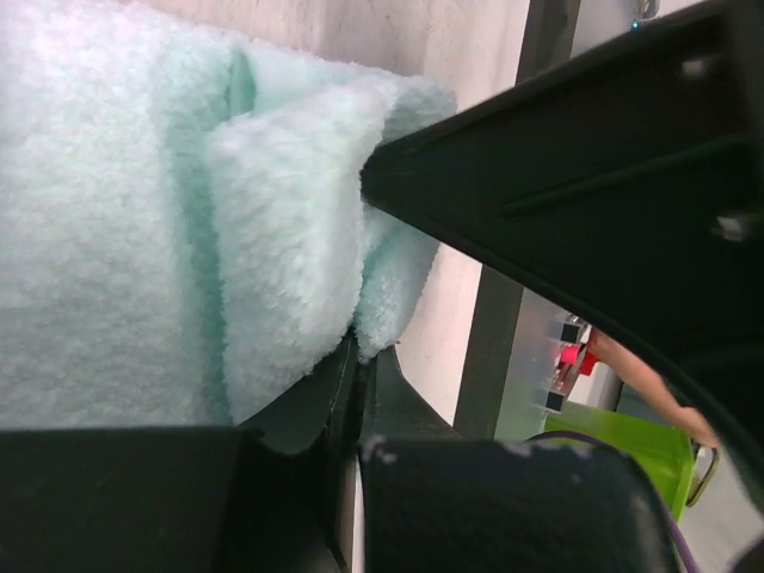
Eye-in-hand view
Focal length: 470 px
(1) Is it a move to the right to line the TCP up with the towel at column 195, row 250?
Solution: no
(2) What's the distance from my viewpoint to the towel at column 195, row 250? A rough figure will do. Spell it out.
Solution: ten centimetres
